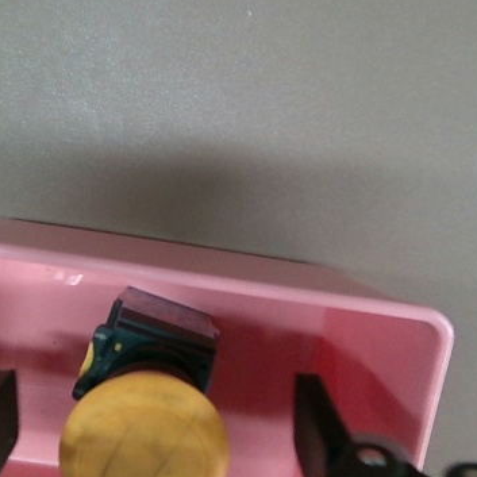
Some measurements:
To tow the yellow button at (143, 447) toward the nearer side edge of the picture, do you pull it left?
yes
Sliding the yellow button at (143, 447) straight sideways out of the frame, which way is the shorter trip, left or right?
left
